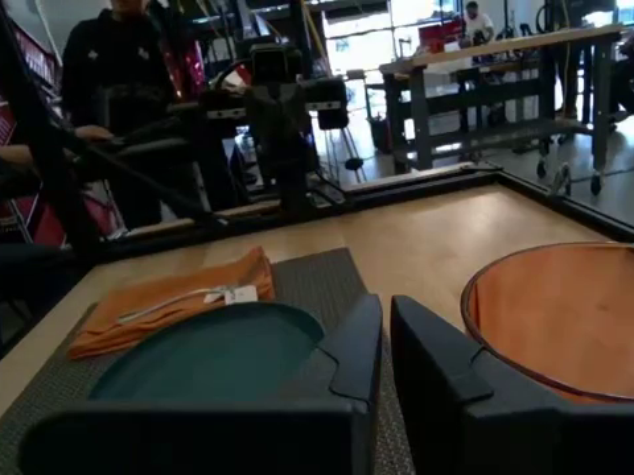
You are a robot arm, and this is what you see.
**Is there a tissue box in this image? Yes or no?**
no

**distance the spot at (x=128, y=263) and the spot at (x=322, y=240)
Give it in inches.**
13.6 inches

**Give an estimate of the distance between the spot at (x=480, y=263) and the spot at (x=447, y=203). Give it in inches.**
10.4 inches

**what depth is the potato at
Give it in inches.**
not in view

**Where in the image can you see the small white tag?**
(x=235, y=297)

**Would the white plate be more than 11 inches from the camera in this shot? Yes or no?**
no white plate in view

